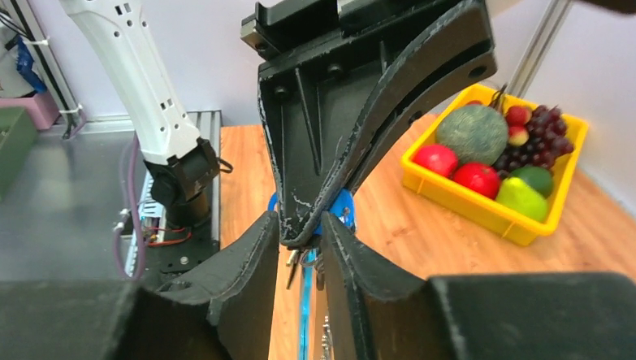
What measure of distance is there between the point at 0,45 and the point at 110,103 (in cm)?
19.0

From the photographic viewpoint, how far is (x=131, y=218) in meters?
0.540

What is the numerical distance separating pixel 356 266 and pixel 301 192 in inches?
3.00

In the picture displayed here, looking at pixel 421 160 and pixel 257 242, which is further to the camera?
pixel 421 160

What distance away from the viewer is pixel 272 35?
15.6 cm

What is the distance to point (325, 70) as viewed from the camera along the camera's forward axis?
0.156 metres

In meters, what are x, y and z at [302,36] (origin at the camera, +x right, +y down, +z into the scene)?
(-0.007, -0.065, 0.158)

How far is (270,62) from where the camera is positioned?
0.166 metres

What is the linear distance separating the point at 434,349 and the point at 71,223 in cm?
63.3

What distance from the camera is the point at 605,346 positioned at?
0.031m

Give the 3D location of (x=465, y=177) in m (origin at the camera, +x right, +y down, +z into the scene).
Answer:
(0.243, -0.004, 0.582)

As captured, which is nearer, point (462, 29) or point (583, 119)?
point (462, 29)

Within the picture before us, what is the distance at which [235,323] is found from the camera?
6.1 centimetres

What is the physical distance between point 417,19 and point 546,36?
84.5 centimetres

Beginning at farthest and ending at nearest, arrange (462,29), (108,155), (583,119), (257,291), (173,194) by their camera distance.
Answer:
1. (583,119)
2. (108,155)
3. (173,194)
4. (462,29)
5. (257,291)

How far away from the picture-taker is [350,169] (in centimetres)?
15.1

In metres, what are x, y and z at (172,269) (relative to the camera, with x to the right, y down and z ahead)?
(-0.203, 0.125, 0.478)

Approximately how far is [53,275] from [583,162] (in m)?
0.970

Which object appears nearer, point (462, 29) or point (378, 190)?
point (462, 29)

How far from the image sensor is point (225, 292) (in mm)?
64

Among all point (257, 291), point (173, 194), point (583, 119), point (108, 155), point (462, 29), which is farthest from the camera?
point (583, 119)

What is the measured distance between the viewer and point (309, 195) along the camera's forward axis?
0.157 metres

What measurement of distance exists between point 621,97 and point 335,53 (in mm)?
757
